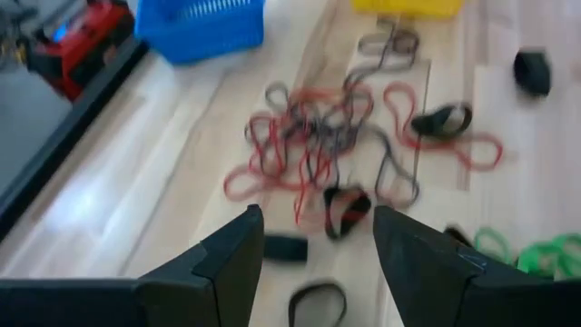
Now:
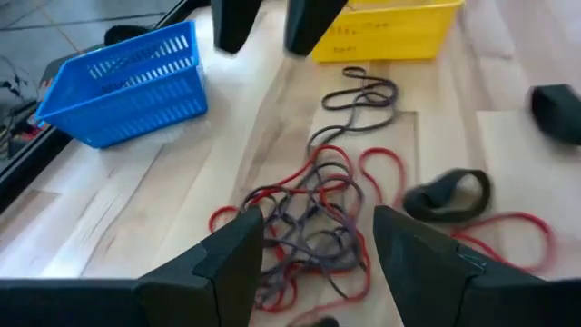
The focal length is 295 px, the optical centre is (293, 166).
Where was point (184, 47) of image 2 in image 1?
out of view
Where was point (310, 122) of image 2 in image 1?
[348, 60]
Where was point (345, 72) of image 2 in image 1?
[378, 21]
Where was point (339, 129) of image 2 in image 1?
[371, 68]
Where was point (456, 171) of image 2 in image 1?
[451, 106]
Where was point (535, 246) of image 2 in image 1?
[490, 154]
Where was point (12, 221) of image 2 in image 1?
[116, 115]
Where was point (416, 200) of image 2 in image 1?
[420, 122]
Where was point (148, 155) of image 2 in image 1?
[217, 75]
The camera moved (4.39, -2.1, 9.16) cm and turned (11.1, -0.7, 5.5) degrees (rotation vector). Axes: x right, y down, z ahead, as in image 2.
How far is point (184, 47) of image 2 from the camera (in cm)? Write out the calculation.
In image 1: out of view, so can't triangulate
Depth ≈ 34.1 cm
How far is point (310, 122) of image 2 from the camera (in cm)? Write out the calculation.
In image 1: (348, 60)
Lens distortion: small
Corrected for the turn = (348, 60) rotated by (-11.1, 0.7, -5.5) degrees = (342, 116)
Disparity in x = 342 − 310 = 32 px
Pixels from centre = 342 − 293 = 49 px
Depth = (focal length × move right − pixels from centre × move ahead) / disparity = (295 × 4.39 − 49 × 9.16) / 32 = (1295.05 − 448.84) / 32 = 846.21 / 32 = 26.4 cm
